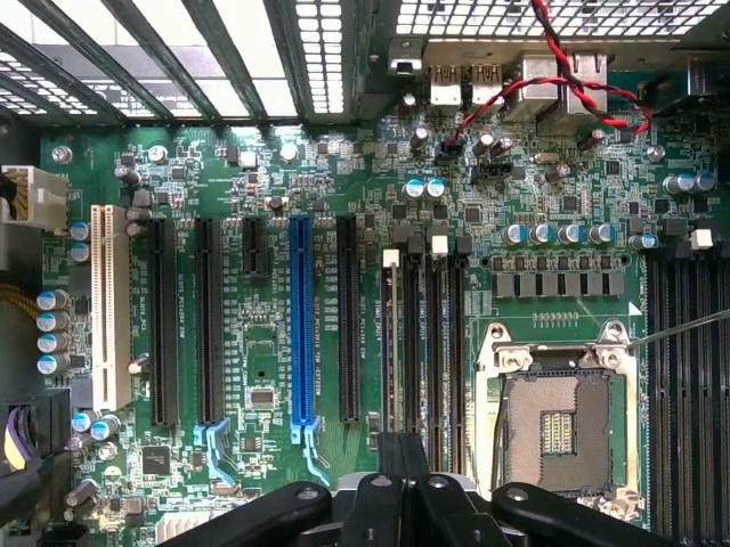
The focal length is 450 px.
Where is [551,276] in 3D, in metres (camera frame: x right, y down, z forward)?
(0.084, -0.001, 0.201)

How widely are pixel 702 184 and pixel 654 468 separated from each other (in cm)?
13.4

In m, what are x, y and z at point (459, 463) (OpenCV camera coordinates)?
(0.043, 0.084, 0.203)

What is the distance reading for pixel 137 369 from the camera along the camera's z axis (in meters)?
0.189

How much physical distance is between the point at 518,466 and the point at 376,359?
0.082 metres

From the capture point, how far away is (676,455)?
20.9 cm

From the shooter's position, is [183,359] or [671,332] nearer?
[671,332]

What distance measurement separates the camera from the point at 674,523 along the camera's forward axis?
208 millimetres

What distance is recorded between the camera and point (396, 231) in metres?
0.199

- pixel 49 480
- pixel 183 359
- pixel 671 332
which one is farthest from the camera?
pixel 183 359

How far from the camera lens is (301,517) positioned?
0.280 ft

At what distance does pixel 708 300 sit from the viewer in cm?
20.7

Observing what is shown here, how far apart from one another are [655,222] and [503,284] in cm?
8.1

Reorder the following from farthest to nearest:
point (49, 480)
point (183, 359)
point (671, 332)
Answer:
point (183, 359), point (671, 332), point (49, 480)

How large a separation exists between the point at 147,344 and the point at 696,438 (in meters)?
0.257

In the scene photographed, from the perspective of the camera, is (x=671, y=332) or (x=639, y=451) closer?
(x=671, y=332)

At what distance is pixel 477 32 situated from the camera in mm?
166

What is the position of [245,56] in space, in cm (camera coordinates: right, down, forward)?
(-3.9, -7.3, 14.6)

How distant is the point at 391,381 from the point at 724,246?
0.155 m

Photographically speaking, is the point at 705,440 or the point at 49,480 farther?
the point at 705,440

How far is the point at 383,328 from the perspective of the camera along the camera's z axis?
204 mm

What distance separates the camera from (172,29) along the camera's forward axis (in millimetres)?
127

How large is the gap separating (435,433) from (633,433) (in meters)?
0.095
